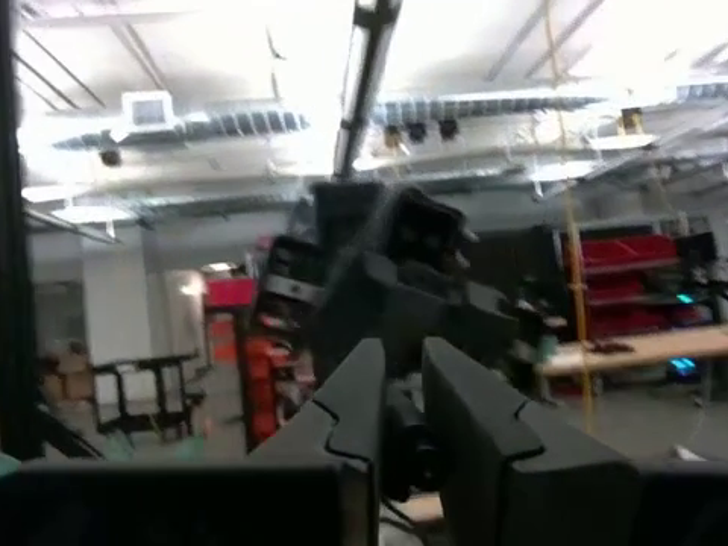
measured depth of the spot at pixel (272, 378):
2.41m
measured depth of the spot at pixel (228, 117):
3.76m
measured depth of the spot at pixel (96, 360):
4.61m
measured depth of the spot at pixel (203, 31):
3.03m
